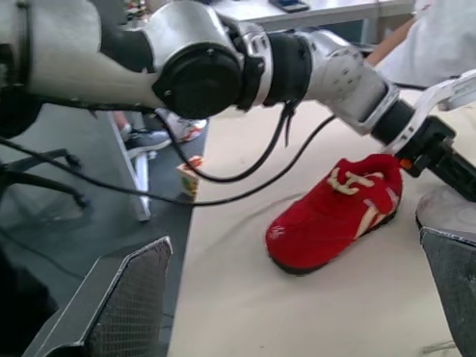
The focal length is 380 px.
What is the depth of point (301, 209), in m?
0.372
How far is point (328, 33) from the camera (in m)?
0.344
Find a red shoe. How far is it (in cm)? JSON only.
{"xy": [338, 212], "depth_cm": 35.6}
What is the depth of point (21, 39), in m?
0.232
